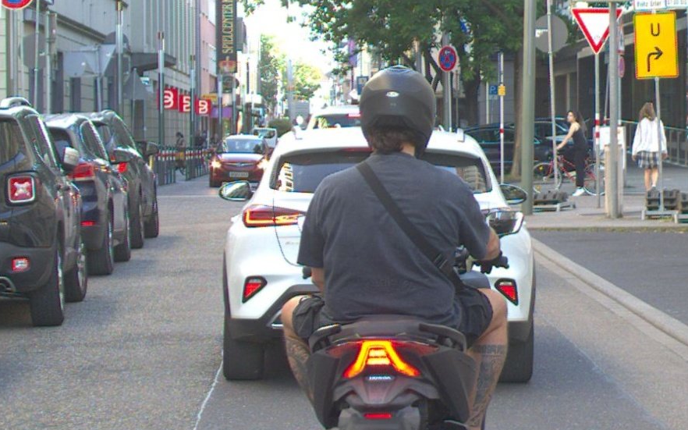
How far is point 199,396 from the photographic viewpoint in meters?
14.9

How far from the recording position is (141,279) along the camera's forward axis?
1017 inches

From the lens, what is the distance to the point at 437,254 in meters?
8.75

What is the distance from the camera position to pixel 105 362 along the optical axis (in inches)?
670

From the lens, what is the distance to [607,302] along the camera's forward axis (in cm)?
2284

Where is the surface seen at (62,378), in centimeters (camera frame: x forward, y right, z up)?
(1612, -168, -97)

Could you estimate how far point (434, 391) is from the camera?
8480mm

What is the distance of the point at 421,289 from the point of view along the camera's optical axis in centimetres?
875

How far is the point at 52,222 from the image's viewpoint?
766 inches

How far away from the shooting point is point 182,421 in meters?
13.7

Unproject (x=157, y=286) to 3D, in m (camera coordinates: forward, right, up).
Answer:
(24.28, -1.69, -0.63)
